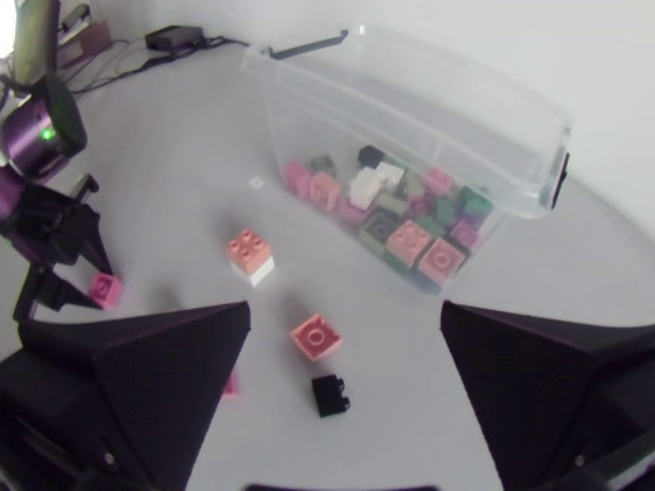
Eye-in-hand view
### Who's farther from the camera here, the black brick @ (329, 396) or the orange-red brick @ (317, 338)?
The orange-red brick

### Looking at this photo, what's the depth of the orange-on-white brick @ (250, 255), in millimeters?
Approximately 268 mm

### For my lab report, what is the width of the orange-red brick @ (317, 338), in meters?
Approximately 0.033 m

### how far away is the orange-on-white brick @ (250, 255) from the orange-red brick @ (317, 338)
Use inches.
Approximately 3.7 in

